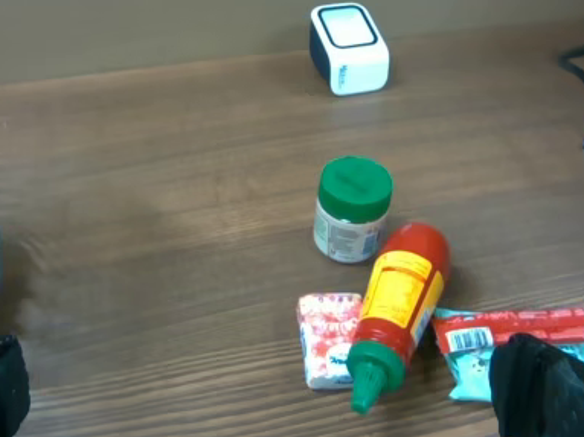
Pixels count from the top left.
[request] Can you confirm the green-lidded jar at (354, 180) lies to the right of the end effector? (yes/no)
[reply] yes
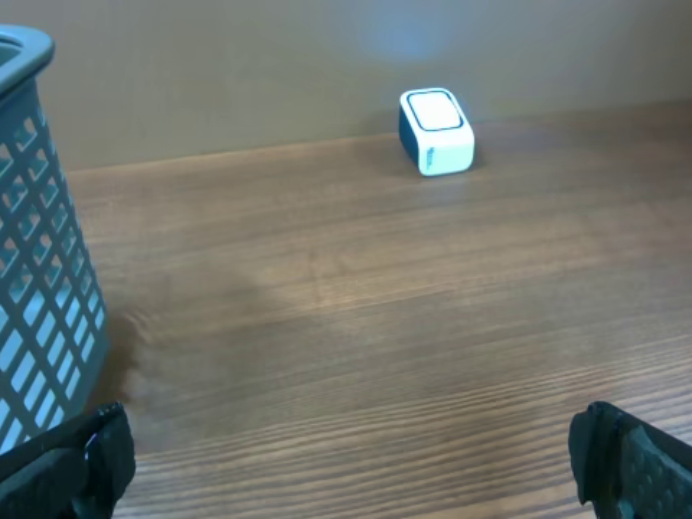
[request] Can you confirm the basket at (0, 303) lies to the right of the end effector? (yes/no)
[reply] no
